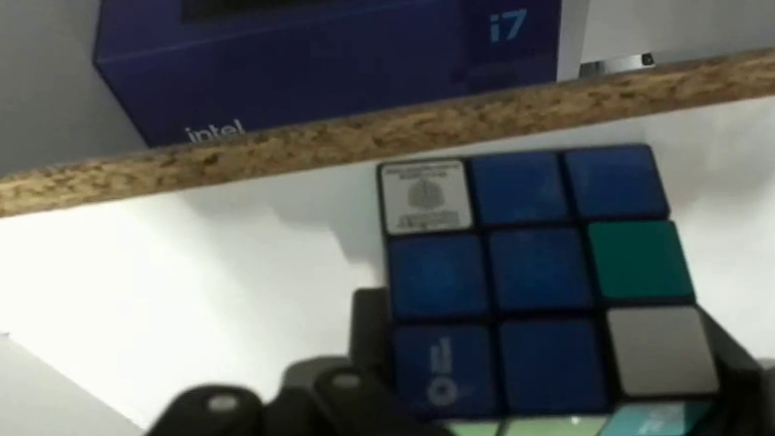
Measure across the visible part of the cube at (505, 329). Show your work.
True span ≈ 6.7 cm
Opposite edges: (353, 339), (704, 317)
Span in the image = √((704 − 353)² + (339 − 317)²) = 352 px
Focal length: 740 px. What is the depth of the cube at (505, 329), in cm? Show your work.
Distance = focal length × true span ÷ span in the image = 740 × 6.7 ÷ 352 = 14.1 cm
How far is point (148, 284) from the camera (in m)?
0.19
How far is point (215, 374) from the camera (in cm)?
24.1
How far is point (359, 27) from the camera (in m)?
0.27
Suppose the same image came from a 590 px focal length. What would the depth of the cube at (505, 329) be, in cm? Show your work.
Distance = focal length × true span ÷ span in the image = 590 × 6.7 ÷ 352 = 11.2 cm
